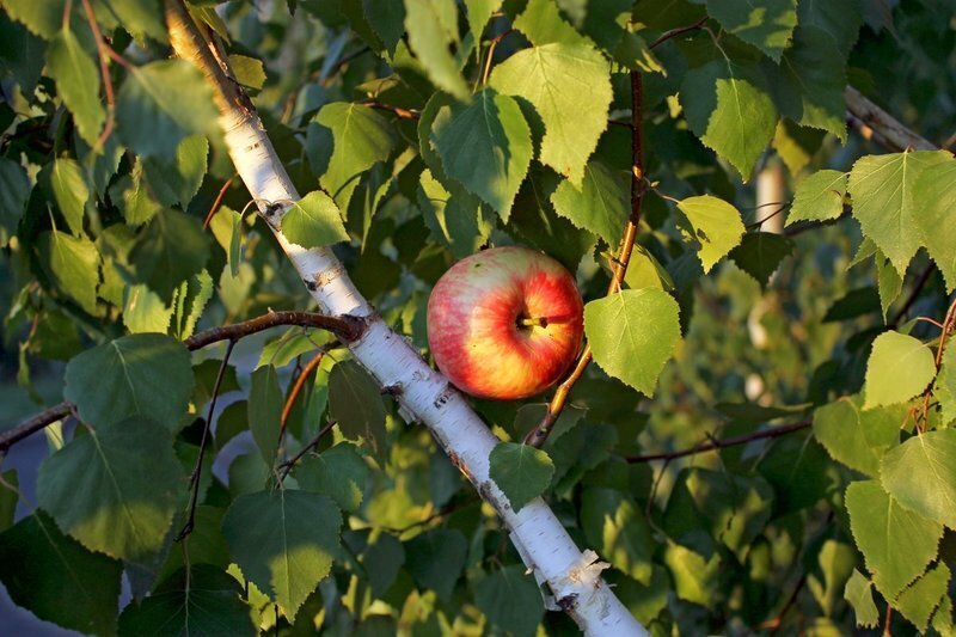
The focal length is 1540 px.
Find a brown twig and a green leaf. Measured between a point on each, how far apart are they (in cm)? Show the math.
Brown twig: pixel (614, 264), depth ≈ 70.2 cm
Green leaf: pixel (114, 487), depth ≈ 61.8 cm
Difference in the image plane ≈ 22.9 cm
Depth difference = 70.2 − 61.8 = 8.4 cm
Total distance = √(difference in the image plane² + depth difference²) = √(22.9² + 8.4²) = 24.4 cm
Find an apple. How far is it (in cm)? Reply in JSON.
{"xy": [504, 323], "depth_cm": 73.9}
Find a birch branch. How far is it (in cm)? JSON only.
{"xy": [881, 124], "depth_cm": 93.0}
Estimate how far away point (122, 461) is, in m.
0.621
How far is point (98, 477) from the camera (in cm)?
61.9
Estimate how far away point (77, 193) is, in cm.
78.1
